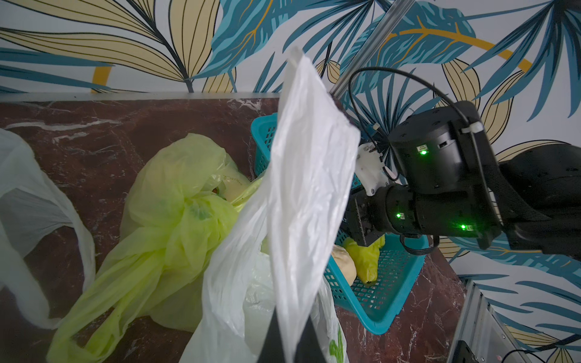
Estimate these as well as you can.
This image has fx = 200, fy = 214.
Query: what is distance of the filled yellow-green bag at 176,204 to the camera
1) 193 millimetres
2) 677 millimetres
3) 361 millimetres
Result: 1
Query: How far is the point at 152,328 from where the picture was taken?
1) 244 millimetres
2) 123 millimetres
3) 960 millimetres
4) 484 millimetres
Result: 1
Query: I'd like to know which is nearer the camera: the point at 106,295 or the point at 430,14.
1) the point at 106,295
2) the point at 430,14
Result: 1
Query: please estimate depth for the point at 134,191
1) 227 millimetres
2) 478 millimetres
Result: 1
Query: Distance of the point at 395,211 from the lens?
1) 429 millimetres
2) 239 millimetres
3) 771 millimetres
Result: 2
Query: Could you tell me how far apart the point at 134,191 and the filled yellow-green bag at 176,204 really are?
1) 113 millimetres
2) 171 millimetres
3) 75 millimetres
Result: 3
